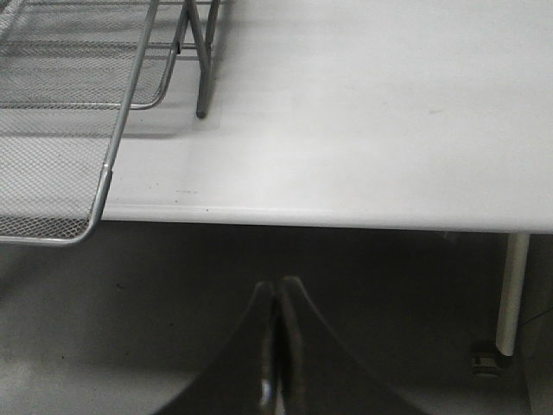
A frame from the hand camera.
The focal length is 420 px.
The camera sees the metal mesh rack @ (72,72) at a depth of 19.6 in.
